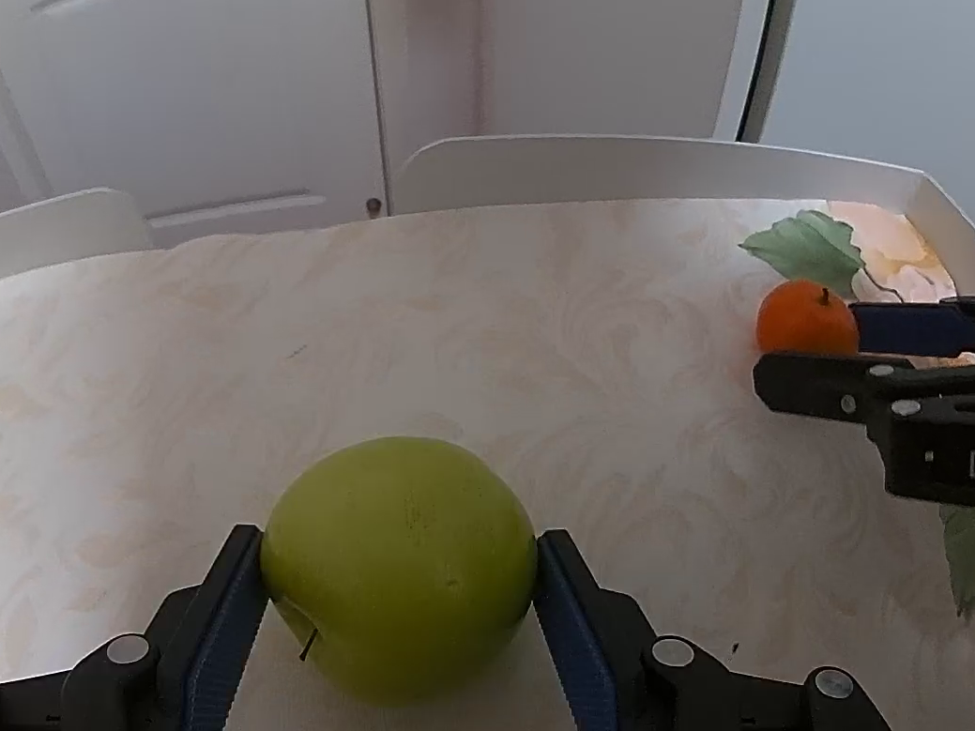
> How far should the jaws open to grab the large green apple located at (398,553), in cm? Return JSON.
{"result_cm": 4.8}
> Between the orange located at (799,315) and the large green apple located at (398,553), what's the distance, in cm? Return JSON.
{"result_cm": 14.8}
> Which is nearer to the camera, would you say: the large green apple located at (398,553) or the orange located at (799,315)? Return JSON.
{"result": "large green apple"}
